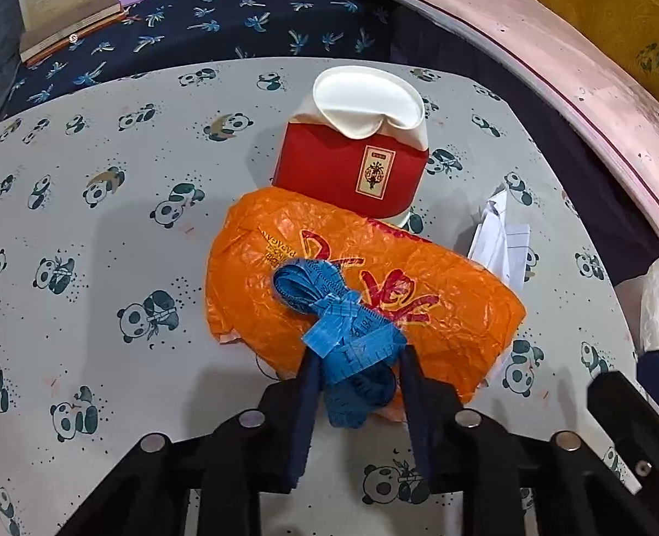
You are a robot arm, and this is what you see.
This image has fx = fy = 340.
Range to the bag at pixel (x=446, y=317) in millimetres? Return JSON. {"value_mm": 133}
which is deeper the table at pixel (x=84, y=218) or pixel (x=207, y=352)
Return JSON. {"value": "table at pixel (x=84, y=218)"}
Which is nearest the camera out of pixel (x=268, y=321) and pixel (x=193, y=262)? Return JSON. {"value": "pixel (x=268, y=321)"}
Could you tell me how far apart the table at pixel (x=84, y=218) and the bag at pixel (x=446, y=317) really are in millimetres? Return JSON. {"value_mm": 225}
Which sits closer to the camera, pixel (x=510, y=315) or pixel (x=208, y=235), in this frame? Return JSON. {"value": "pixel (x=510, y=315)"}
